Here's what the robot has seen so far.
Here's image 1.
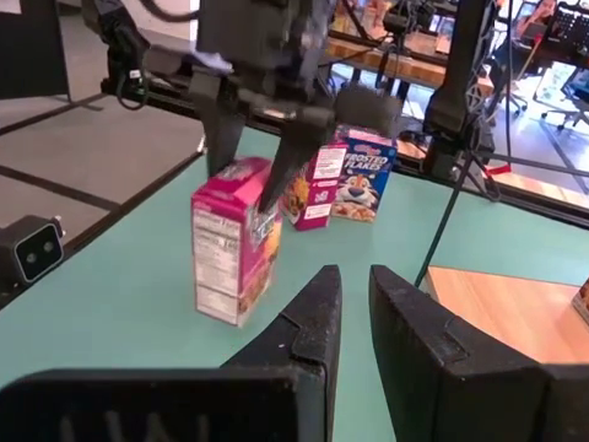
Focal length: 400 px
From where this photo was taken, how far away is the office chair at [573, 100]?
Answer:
~259.0 cm.
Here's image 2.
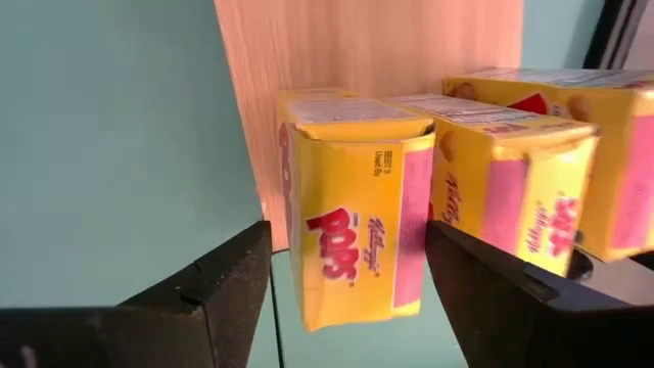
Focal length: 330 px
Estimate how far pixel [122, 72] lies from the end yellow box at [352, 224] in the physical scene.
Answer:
~19.9 cm.
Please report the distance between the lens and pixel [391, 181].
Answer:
~9.7 cm.
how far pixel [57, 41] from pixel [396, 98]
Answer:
~21.1 cm.
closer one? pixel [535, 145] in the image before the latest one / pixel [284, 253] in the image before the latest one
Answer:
Pixel [284, 253] in the image before the latest one.
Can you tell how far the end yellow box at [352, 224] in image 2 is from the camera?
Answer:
~9.9 cm.
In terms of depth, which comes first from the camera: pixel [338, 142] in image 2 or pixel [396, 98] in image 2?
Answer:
Pixel [338, 142] in image 2.
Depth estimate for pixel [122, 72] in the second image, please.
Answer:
~21.5 cm.
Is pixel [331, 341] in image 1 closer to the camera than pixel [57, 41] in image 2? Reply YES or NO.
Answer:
YES.
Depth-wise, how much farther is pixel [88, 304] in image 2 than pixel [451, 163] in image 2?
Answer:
~12.4 cm.
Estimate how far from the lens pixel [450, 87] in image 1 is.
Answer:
~55.9 cm.
